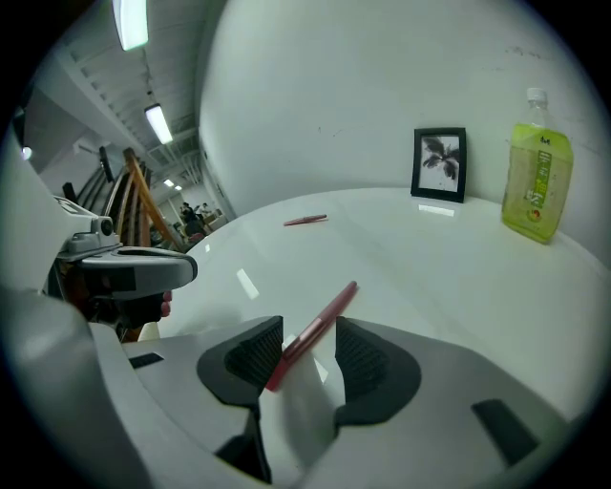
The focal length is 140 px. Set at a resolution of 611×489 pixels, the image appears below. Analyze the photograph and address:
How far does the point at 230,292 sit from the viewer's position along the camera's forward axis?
0.623 feet

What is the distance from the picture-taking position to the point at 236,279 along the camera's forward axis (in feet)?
0.699

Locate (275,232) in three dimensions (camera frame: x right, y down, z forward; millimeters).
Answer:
(-79, -34, 321)

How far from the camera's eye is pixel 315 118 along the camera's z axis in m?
0.406

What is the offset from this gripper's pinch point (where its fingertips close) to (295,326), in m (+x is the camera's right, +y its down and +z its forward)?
(-0.007, 0.020, 0.019)

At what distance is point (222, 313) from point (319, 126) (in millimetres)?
584

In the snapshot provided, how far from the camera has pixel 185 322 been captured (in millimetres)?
162

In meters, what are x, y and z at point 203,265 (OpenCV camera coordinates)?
(-0.250, 0.043, 0.295)

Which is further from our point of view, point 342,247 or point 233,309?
point 342,247

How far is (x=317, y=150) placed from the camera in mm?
485

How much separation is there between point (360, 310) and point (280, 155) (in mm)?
785

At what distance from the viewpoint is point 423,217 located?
204 mm

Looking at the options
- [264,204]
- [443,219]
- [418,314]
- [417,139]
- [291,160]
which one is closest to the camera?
[418,314]

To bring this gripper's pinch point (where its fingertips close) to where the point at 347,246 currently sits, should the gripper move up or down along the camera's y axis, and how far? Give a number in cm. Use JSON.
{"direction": "up", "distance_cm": 5.4}

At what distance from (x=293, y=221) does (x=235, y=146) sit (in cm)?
124.6

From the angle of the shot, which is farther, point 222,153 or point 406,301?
point 222,153

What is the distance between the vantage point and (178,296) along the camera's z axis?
22.1 centimetres

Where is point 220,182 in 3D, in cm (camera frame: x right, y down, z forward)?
(-186.6, -134.4, 257.3)

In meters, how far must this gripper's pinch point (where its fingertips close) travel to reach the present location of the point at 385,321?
0.077

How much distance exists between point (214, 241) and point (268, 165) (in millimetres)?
614

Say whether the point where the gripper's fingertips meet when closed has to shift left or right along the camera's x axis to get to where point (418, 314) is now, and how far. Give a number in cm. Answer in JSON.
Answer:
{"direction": "right", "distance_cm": 9.6}

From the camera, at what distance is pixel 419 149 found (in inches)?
9.38

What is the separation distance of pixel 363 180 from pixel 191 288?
1.749 ft

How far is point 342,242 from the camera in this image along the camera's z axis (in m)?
0.214

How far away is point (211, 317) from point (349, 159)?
52.2cm

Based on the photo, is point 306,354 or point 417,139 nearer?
point 306,354

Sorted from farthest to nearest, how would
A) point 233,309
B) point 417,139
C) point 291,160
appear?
point 291,160 → point 417,139 → point 233,309
